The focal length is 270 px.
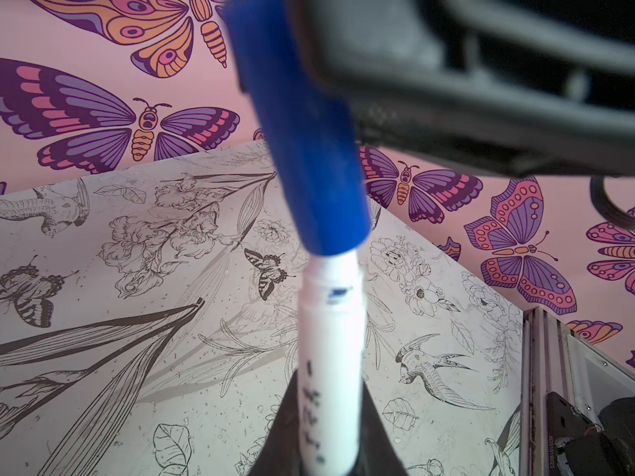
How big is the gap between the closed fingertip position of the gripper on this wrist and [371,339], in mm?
323

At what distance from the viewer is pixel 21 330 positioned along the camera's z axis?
27.4 centimetres

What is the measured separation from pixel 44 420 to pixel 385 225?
564mm

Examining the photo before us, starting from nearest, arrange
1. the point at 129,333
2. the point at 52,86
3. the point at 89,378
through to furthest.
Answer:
the point at 89,378
the point at 129,333
the point at 52,86

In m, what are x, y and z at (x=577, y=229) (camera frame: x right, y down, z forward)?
(0.496, -0.016, 0.492)

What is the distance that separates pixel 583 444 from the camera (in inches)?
13.13

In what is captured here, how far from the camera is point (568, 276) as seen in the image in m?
0.531

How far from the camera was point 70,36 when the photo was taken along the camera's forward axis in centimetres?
33.5

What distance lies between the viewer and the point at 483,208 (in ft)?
1.883

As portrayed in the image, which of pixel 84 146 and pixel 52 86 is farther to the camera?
pixel 84 146

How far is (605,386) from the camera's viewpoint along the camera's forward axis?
48.0cm

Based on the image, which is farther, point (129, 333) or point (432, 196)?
point (432, 196)

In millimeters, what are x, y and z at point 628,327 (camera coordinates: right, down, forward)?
(610, 163, 507)

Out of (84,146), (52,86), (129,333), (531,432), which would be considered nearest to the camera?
(129,333)

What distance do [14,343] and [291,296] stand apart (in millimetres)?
284

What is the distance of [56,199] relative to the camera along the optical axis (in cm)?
38.3

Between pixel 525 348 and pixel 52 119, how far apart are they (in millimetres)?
826

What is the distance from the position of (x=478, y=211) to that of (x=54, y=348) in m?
0.707

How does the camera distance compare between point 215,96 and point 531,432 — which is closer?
point 531,432

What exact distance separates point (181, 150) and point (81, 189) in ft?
0.605

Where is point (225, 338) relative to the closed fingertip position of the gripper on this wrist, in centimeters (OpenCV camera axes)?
(-11.3, 6.4, 23.5)

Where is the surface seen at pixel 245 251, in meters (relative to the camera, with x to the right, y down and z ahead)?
(-0.113, 0.019, 0.430)

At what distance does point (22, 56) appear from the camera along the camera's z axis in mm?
316

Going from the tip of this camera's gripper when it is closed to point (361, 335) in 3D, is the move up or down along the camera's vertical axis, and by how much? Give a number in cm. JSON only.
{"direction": "up", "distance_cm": 3.0}

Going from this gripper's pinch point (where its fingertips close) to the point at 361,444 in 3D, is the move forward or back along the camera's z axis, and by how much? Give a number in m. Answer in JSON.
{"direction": "back", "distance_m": 0.034}

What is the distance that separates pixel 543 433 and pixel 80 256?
66.3 cm

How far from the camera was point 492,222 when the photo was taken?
57.3cm
